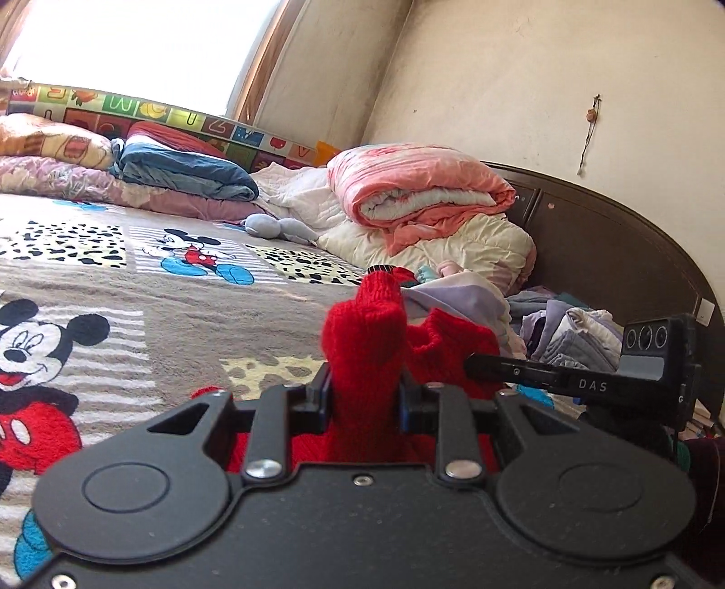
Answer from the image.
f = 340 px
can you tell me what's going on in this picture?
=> a black gripper is at a bed with a cartoon-print cover, with red knitted fabric between its fingers and piles of bedding and clothes behind.
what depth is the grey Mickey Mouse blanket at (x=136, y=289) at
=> 15.7 inches
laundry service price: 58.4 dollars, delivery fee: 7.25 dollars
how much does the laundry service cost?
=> the laundry service costs 58.4 dollars.
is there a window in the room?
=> yes, there's a window in the room.
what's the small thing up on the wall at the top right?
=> a small hanging ornament on a string
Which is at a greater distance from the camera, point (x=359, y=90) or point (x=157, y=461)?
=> point (x=359, y=90)
